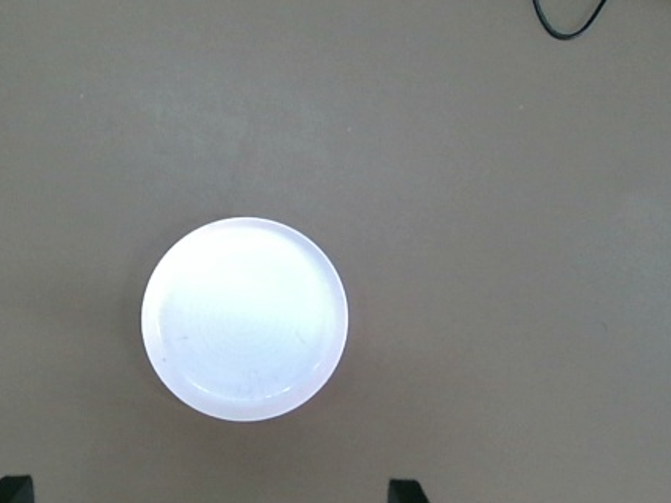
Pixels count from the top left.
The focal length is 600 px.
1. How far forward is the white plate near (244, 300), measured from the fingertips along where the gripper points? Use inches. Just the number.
15.3
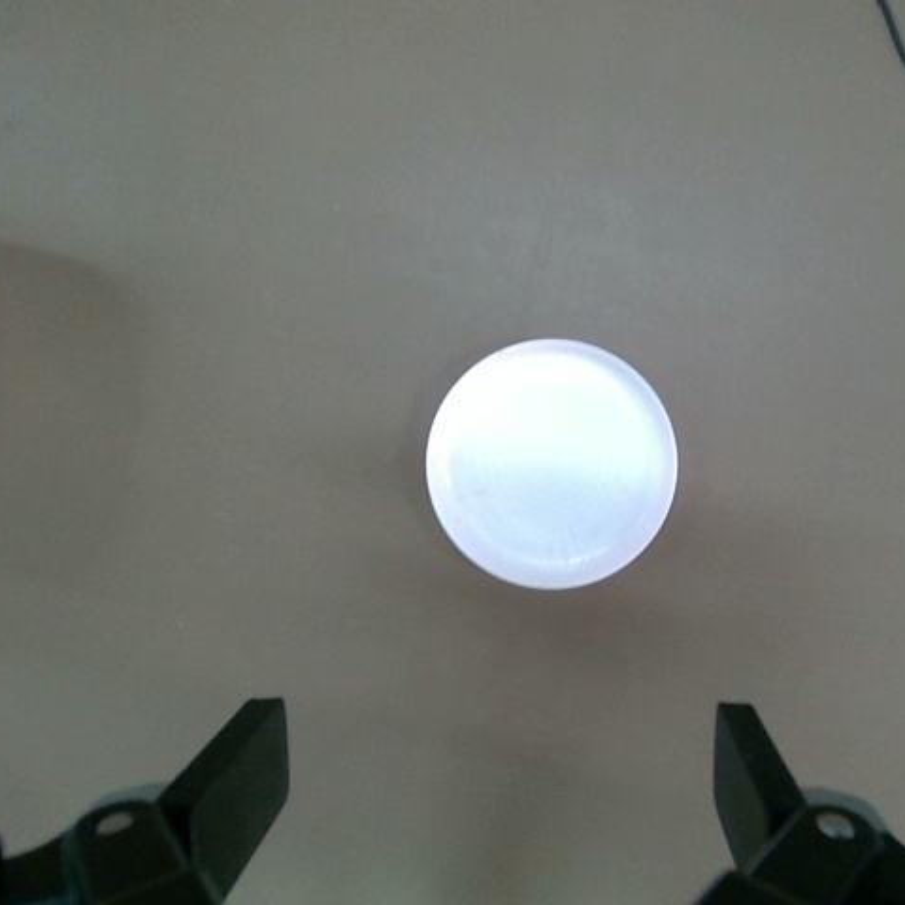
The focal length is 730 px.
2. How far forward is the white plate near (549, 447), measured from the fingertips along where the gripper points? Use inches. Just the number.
15.4
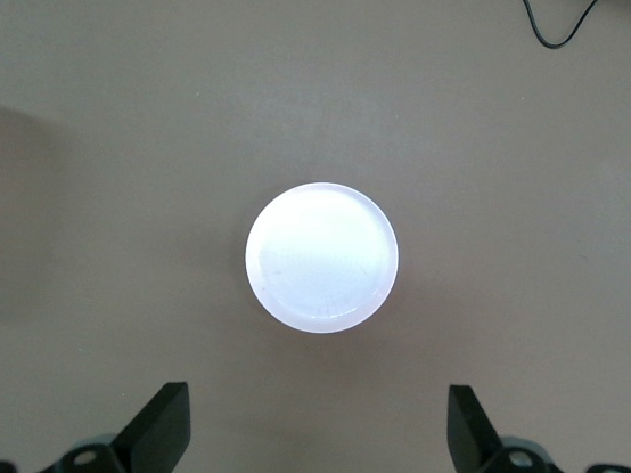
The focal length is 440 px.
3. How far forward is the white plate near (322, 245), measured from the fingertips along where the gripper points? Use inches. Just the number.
15.2
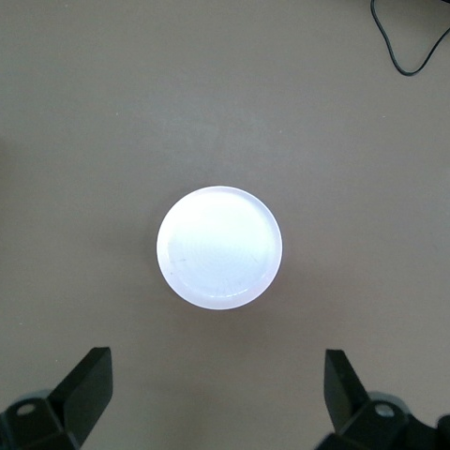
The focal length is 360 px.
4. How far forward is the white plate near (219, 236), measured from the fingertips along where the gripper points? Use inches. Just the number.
15.2
